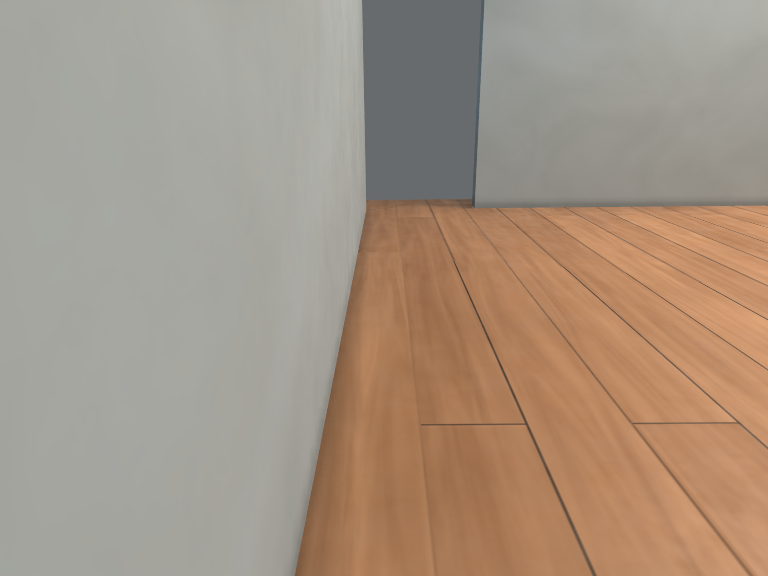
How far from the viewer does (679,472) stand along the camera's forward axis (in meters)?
0.51

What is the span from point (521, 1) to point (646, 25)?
1.361ft

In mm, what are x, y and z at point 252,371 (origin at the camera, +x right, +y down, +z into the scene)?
(-71, 45, 280)

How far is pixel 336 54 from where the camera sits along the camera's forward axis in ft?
2.54

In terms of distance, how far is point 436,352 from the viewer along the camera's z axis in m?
0.77

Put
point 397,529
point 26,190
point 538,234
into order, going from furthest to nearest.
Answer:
point 538,234 → point 397,529 → point 26,190

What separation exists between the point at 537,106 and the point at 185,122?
176.5 cm

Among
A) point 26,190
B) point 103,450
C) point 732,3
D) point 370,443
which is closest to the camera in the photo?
point 26,190

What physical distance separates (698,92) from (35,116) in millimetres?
2078

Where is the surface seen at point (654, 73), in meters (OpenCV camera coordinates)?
(0.897, -0.711, 1.722)

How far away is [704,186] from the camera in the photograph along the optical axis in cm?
184.2

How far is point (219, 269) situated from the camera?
0.743 feet

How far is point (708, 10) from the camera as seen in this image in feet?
5.45

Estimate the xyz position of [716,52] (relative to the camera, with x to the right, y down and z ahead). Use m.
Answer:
(1.089, -0.771, 1.701)

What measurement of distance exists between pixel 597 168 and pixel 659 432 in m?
1.45

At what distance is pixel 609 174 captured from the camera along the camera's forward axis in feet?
6.00

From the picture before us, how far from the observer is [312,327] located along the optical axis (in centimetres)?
50.6

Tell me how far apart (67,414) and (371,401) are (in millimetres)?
535

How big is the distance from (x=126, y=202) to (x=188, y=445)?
0.304 feet

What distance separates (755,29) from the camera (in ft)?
5.51

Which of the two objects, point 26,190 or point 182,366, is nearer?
point 26,190

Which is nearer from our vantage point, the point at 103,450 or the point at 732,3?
the point at 103,450

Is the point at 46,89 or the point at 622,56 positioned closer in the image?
the point at 46,89
